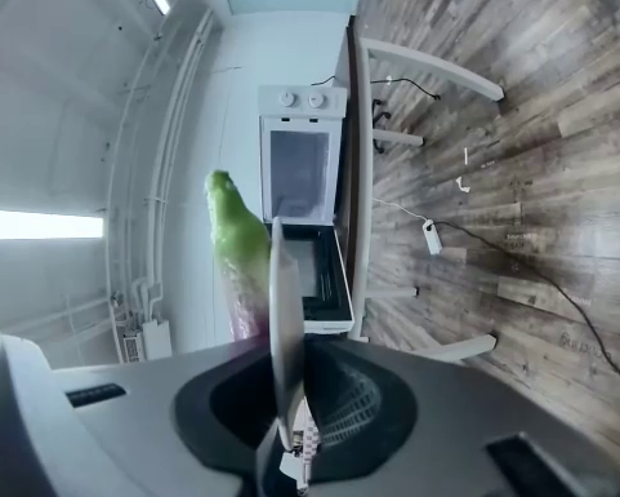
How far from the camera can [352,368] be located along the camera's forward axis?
71 mm

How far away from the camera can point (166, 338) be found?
2.42 metres

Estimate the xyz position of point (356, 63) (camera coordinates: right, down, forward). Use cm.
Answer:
(14.7, -54.3, 43.0)

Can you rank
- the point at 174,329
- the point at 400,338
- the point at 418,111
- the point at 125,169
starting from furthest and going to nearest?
the point at 174,329, the point at 125,169, the point at 400,338, the point at 418,111

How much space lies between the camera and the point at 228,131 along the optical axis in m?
2.39

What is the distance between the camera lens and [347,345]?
0.296 ft

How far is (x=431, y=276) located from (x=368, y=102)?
1127 mm

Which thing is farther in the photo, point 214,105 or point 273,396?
point 214,105

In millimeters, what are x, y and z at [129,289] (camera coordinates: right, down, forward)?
(-2445, 613, 2032)

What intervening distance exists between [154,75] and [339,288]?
384.6 cm

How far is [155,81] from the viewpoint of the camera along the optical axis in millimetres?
1811

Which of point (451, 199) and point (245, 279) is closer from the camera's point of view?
point (245, 279)

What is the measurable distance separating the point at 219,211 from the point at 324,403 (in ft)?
0.39

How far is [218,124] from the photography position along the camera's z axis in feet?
7.77

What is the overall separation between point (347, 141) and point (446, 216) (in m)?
0.89

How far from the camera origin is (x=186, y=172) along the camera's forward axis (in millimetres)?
2396

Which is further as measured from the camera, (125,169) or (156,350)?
(156,350)

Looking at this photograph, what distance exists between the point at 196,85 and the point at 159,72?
0.66 meters

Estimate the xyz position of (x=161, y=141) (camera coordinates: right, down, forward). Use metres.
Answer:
(-1.937, -1.381, 1.920)

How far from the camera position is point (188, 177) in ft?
7.90

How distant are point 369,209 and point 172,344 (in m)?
3.61

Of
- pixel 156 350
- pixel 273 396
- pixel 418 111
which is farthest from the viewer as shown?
pixel 156 350

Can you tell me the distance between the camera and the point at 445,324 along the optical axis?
39.24 inches
